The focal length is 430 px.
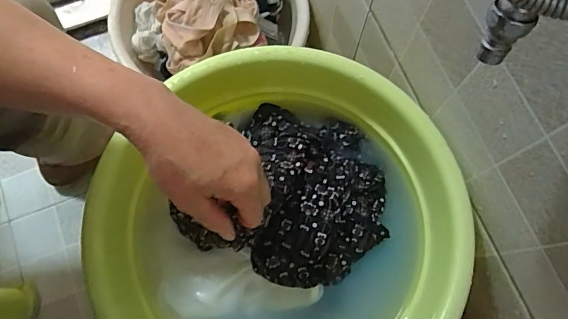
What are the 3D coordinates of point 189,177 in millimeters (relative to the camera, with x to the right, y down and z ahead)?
(-68, 13, 307)

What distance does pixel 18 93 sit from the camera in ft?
0.965

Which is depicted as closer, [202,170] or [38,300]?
[202,170]

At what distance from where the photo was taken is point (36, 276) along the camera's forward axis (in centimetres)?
69.4

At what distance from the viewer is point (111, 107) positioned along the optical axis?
0.287 metres

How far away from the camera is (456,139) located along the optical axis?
1.376 ft

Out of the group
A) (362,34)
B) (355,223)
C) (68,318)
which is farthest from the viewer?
(68,318)

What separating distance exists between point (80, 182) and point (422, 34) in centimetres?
60.9

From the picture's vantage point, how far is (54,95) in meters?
0.290

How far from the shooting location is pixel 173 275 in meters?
0.458

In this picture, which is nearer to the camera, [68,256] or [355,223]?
[355,223]

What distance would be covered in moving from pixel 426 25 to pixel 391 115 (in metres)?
0.095

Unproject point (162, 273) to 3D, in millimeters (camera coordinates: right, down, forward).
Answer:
(-129, 122, 456)

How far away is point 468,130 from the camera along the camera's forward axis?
39.6cm

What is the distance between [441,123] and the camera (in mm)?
433

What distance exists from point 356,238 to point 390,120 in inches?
5.11

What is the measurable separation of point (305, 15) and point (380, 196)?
1.223ft

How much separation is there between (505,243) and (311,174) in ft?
0.640

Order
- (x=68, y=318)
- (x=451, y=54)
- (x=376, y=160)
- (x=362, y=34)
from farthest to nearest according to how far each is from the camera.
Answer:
(x=68, y=318) → (x=362, y=34) → (x=376, y=160) → (x=451, y=54)

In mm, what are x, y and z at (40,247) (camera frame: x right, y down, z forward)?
(-403, 145, 709)

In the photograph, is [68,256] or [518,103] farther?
[68,256]

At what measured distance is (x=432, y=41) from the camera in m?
0.397

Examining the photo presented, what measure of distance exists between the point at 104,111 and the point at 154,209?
0.681 feet
